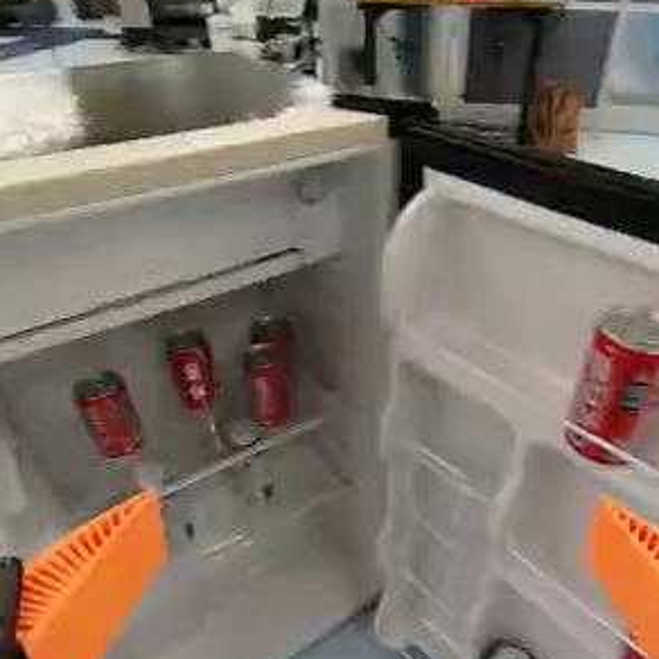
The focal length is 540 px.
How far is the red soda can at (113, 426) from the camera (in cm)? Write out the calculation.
True size ~ 10.5 cm
Endpoints: (92, 377), (125, 454)
Size in the image = sqrt((125 - 92)**2 + (454 - 377)**2) = 84 px
Distance = focal length * true size / size in the image = 540 * 10.5 / 84 = 67.5 cm
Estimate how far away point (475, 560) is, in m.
0.618
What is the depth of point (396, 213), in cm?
51.7
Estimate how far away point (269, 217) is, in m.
0.541
